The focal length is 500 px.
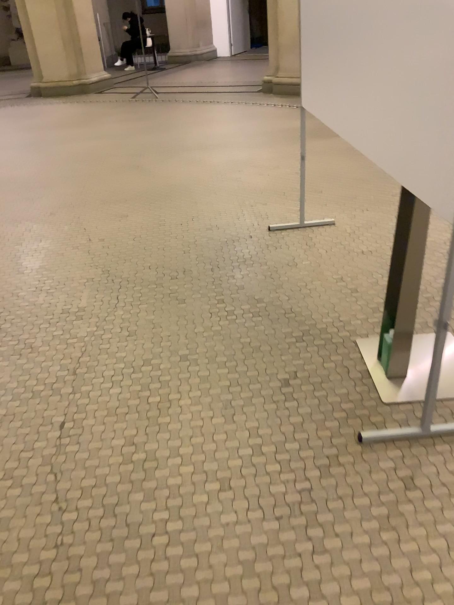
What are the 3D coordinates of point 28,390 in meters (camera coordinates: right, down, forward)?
(-0.80, 0.38, 2.04)

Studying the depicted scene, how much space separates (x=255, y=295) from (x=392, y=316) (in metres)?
0.82

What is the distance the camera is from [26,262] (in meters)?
3.11

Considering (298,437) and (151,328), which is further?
(151,328)

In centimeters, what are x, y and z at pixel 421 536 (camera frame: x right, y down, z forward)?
(53, 65, 136)

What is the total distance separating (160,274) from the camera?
111 inches

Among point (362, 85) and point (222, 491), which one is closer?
point (222, 491)

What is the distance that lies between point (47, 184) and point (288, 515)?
3.83m

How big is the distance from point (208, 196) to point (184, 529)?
9.29 feet

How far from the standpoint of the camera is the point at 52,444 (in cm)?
177

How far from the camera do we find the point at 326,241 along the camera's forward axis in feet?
9.96

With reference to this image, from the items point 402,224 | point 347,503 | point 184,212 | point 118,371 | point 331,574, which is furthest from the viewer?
point 184,212

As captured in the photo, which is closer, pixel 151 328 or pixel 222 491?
pixel 222 491

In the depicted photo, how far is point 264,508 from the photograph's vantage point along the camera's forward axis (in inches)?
58.2

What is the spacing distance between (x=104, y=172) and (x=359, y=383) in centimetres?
346

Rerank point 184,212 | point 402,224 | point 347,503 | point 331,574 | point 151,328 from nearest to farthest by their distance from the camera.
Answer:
point 331,574
point 347,503
point 402,224
point 151,328
point 184,212

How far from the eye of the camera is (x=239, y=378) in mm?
1992

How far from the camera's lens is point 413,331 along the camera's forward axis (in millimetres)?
2172

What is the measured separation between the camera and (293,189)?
155 inches

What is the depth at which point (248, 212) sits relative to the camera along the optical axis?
11.6 ft

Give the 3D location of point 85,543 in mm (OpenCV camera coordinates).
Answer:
(-399, 702, 1423)

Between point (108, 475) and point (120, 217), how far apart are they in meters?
2.33

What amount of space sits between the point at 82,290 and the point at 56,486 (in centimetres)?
131
